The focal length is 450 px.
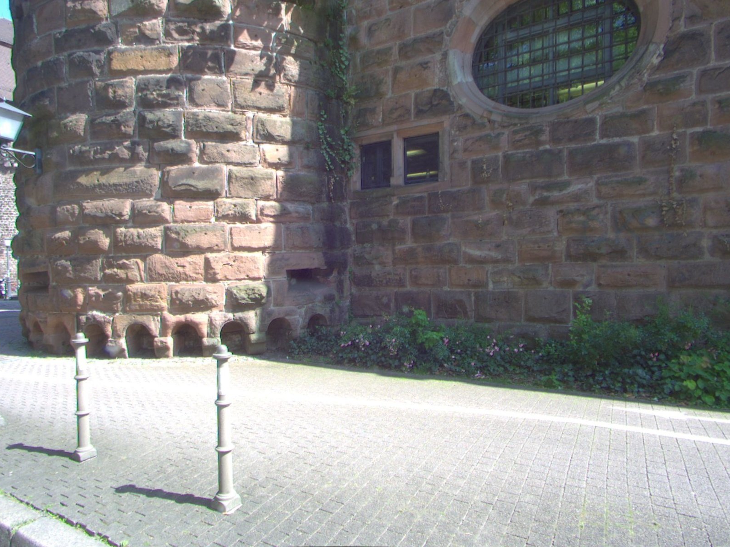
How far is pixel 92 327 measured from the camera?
6.83m

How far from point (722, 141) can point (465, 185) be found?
3100 millimetres

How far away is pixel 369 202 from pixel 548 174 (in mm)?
2871

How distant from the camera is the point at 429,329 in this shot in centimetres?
684

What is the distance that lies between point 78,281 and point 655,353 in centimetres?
793

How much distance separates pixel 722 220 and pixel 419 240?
388cm

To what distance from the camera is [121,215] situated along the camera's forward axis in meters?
6.52

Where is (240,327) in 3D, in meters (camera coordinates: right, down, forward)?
(-2.05, 0.85, 7.26)

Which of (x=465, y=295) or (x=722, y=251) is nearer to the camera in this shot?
(x=722, y=251)

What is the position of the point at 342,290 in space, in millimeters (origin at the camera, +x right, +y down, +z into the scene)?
(-412, 292, 7968)

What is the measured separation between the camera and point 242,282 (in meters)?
6.84

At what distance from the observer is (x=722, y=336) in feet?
18.6

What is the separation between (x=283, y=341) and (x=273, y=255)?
147 cm

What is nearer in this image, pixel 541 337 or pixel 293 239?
pixel 541 337

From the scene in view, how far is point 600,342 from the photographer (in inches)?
205

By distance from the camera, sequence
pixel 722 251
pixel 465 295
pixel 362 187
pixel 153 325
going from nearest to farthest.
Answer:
pixel 722 251
pixel 153 325
pixel 465 295
pixel 362 187

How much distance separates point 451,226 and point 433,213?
1.16ft

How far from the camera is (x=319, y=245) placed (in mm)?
7540

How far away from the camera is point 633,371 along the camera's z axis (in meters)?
5.32

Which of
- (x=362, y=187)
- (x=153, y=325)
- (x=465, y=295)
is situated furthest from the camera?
(x=362, y=187)

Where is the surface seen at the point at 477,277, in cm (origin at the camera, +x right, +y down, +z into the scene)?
(174, 6, 708)

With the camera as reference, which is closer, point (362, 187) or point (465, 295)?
point (465, 295)

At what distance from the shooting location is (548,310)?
260 inches
